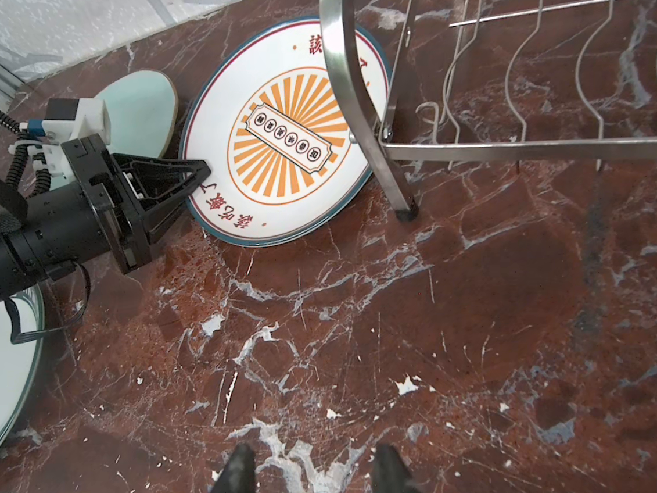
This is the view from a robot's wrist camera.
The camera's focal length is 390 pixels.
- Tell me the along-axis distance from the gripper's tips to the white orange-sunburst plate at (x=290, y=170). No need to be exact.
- 26 centimeters.
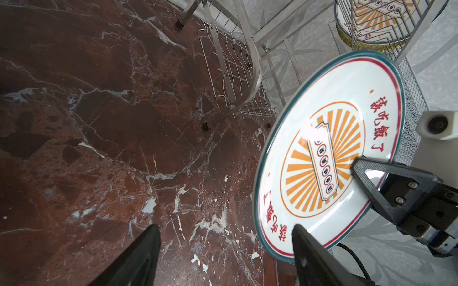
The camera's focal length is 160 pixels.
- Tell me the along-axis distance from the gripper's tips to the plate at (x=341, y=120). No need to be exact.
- 9 centimeters.
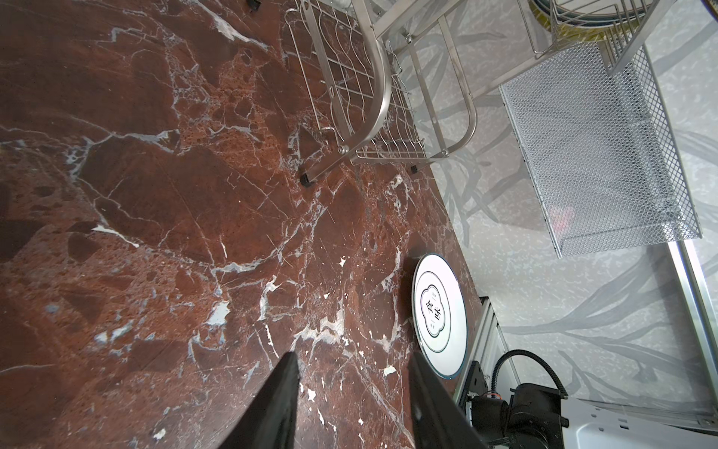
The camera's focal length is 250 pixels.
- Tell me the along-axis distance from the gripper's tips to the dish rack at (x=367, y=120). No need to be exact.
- 19 centimeters.
